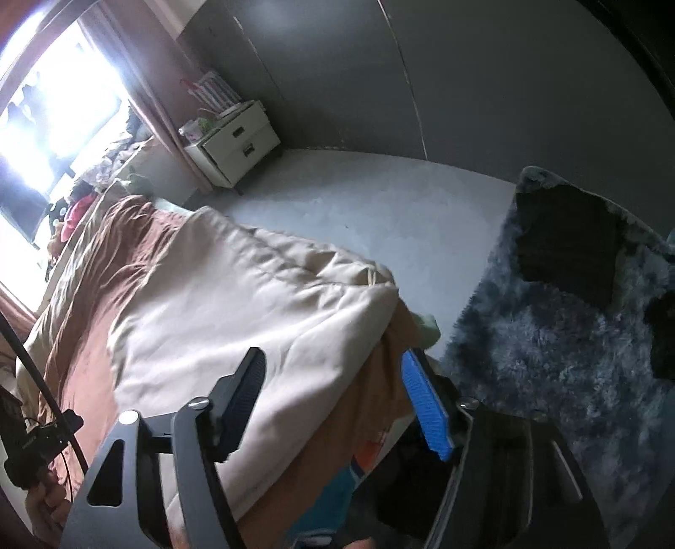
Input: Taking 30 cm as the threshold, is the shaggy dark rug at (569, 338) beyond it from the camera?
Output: yep
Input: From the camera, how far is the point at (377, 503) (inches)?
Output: about 17 in
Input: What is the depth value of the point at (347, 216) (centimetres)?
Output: about 94 cm
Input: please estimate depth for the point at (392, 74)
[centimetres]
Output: about 65 cm
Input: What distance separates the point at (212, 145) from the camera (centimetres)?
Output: about 99 cm
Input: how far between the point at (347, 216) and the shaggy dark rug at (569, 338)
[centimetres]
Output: about 79 cm
